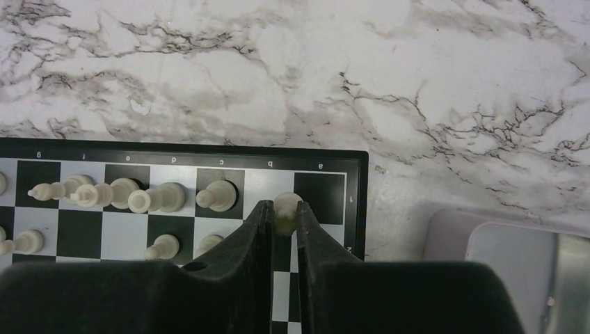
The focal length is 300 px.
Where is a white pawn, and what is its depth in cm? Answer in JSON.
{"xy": [165, 250], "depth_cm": 18.7}
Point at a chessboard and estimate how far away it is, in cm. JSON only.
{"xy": [97, 233], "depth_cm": 19.9}
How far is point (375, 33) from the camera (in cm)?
20.6
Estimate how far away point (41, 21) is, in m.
0.223
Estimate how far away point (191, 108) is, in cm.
21.4
